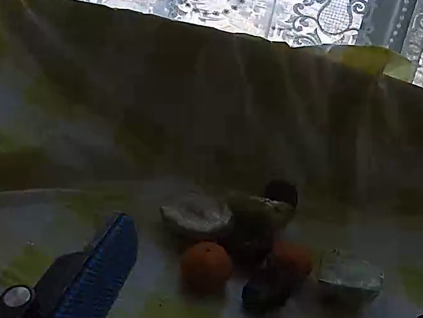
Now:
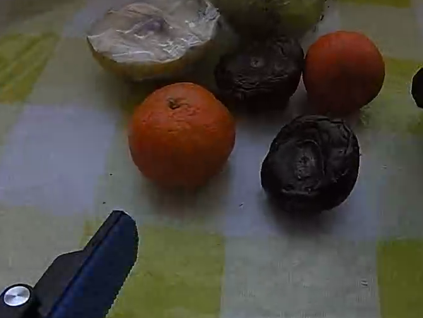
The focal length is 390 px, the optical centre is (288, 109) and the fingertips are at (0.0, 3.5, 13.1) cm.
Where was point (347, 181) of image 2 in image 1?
[283, 297]
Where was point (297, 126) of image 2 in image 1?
[263, 271]
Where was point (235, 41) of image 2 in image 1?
[237, 228]
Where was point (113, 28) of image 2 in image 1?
[174, 206]
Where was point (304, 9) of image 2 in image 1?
[277, 219]
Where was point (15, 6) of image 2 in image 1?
[104, 168]
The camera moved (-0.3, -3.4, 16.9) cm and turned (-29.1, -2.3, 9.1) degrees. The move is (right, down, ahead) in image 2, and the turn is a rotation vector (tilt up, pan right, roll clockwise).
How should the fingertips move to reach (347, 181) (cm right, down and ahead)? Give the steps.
In image 1: (283, 297)
Lens distortion: too large to triangulate
Depth ~ 13.9 cm
Right of the camera = (x - centre x) * depth / focal length = (347 - 288) * 13.9 / 390 = 2.1 cm
Down from the camera = (y - centre y) * depth / focal length = (181 - 109) * 13.9 / 390 = 2.6 cm
Offset = (right, down, depth) - fingertips = (2.1, 2.6, 13.9) - (0.0, 3.5, 13.1) = (2.1, -0.9, 0.8) cm
Between the fingers? maybe
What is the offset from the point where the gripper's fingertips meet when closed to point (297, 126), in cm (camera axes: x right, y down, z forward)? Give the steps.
In image 1: (263, 271)
Lens distortion: too large to triangulate
Depth ~ 15.1 cm
Right of the camera = (x - centre x) * depth / focal length = (297 - 288) * 15.1 / 390 = 0.3 cm
Down from the camera = (y - centre y) * depth / focal length = (126 - 109) * 15.1 / 390 = 0.7 cm
Offset = (right, down, depth) - fingertips = (0.3, 0.7, 15.1) - (0.0, 3.5, 13.1) = (0.3, -2.8, 2.0) cm
Between the fingers? no
